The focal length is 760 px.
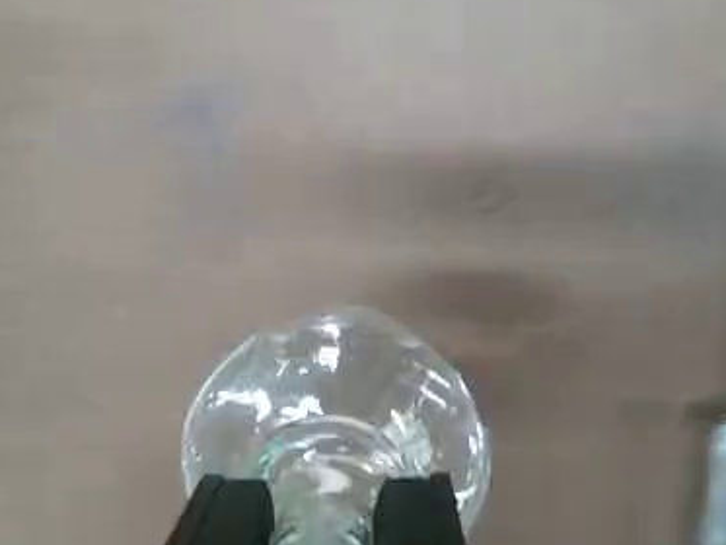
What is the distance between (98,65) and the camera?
33.9 cm

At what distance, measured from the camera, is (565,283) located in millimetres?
329

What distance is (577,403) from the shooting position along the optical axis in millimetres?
342

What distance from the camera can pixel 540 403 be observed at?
34.4 centimetres

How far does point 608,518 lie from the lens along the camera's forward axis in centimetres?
35.2

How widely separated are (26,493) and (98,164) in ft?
0.600

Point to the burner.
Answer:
(337, 419)

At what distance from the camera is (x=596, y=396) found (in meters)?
0.339

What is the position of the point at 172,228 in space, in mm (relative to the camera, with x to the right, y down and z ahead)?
(-88, -20, 352)

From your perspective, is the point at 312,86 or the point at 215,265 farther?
the point at 215,265

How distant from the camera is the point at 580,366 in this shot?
1.106 feet

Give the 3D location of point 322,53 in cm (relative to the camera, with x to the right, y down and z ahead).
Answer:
(-1.7, -9.4, 32.3)

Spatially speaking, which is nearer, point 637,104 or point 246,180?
point 637,104

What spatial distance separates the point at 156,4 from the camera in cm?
32.9

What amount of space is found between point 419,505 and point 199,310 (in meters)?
0.245

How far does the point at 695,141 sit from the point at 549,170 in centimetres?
6.0

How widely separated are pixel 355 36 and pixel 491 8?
0.058 metres

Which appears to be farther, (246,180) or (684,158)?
(246,180)
